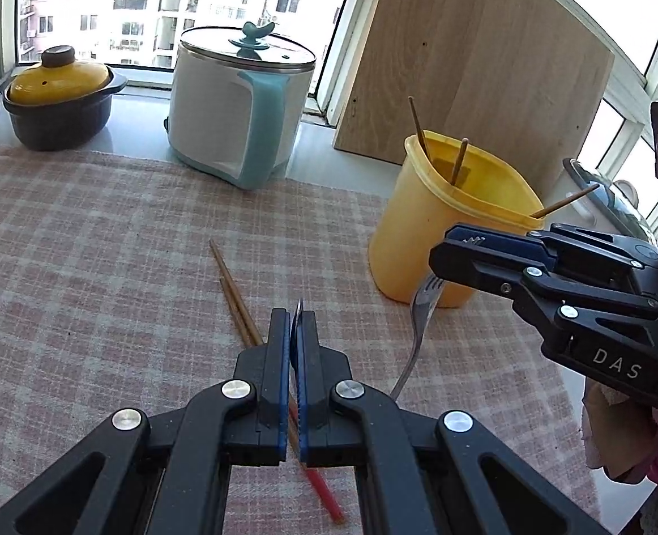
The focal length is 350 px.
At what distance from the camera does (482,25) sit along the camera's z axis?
42.3 centimetres

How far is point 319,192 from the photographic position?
0.434 meters

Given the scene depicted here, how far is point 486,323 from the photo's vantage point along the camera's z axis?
1.227 ft

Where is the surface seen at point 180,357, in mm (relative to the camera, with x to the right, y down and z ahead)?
(-109, 70, 240)

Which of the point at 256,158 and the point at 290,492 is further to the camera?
the point at 256,158

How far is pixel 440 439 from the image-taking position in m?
0.069

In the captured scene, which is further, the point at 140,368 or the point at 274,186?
the point at 274,186

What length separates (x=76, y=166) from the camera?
1.052 ft

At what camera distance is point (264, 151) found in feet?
1.065

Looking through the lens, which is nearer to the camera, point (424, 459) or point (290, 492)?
point (424, 459)

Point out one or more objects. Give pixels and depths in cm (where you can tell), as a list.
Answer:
- spoon (299, 311)
- checked cloth (34, 271): 22.6 cm

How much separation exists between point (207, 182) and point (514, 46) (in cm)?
54.6

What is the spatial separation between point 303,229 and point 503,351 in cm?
26.7

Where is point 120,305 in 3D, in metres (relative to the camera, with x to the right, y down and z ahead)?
(-0.167, 0.035, 0.246)

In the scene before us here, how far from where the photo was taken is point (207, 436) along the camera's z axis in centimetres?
6.3

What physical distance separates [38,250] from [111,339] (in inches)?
4.84

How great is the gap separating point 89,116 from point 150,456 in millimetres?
435

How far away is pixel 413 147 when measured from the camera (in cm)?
28.9
